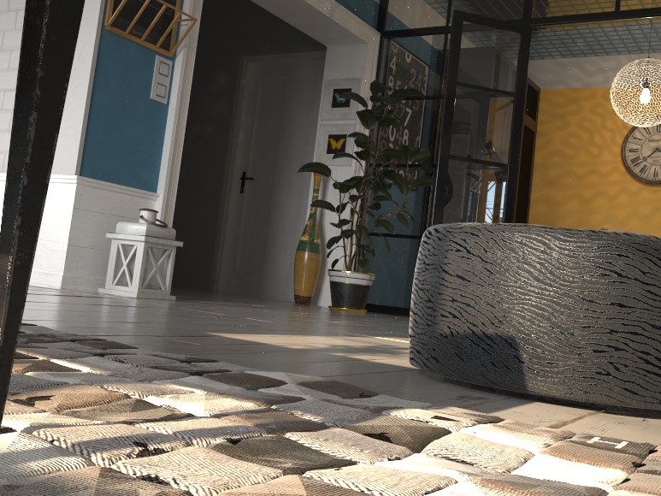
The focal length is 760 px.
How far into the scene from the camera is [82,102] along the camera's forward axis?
13.2ft

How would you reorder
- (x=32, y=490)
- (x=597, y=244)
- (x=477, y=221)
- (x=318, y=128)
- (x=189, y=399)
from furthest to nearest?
(x=318, y=128)
(x=477, y=221)
(x=597, y=244)
(x=189, y=399)
(x=32, y=490)

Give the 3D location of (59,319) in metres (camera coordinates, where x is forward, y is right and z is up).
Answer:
(2.14, -0.75, -0.20)

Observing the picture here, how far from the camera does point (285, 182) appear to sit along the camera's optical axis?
708cm

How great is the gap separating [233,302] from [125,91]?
1.49m

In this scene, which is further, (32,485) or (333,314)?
(333,314)

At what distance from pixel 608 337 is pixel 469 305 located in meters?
0.27

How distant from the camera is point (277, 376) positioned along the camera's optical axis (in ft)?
3.90

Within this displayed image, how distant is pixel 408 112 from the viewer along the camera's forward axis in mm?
6191

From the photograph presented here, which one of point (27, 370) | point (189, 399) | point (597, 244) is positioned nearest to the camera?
point (189, 399)

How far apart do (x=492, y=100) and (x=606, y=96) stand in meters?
2.97

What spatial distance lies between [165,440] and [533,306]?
891mm

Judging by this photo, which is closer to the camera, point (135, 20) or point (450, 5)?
point (135, 20)

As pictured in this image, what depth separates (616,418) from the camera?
1351 mm

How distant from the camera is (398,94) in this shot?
5599 millimetres

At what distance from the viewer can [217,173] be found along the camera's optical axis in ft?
24.2

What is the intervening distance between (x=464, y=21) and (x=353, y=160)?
1.44 metres

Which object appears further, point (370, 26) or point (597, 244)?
point (370, 26)

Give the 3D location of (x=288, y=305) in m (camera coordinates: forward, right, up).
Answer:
(5.45, -0.30, -0.41)

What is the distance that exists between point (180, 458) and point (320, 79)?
6.56 metres

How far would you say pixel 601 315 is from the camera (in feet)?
4.47

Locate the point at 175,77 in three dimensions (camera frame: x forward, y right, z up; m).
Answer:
(4.52, -0.92, 1.01)

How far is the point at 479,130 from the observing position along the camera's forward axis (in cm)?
556
